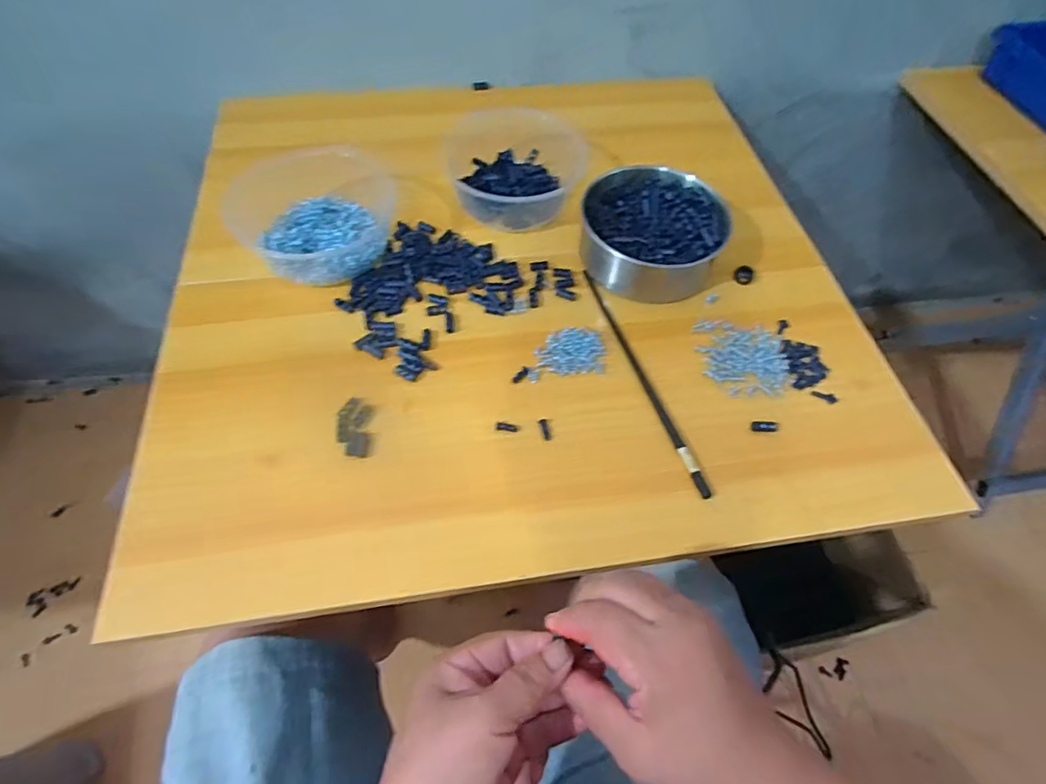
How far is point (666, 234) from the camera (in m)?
0.476
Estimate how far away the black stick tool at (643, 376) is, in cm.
45.2
